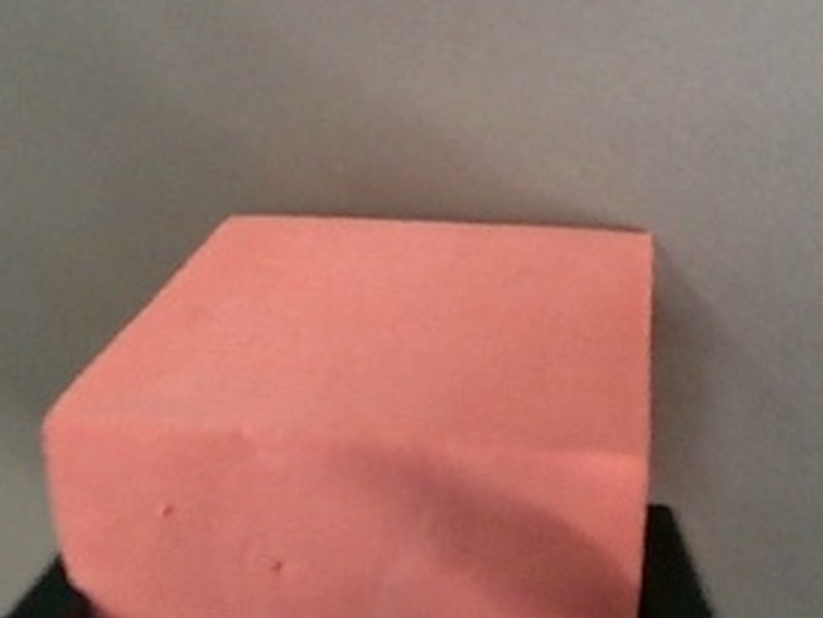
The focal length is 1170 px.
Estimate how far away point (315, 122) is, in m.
0.168
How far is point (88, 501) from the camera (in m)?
0.120
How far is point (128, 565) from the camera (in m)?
0.122
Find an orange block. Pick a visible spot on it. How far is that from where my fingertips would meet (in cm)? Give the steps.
Where the fingertips would meet: pixel (385, 593), depth ~ 16.4 cm
Orange block: pixel (351, 468), depth ~ 11.5 cm
Ahead = object depth - fingertip depth = 11.5 - 16.4 = -4.9 cm
Right of the fingertips ~ 0.0 cm
Down from the fingertips ~ -3.1 cm
Straight-line distance = sqrt(ahead**2 + right**2 + down**2) = sqrt((-4.9)**2 + 0.0**2 + (-3.1)**2) = 5.8 cm
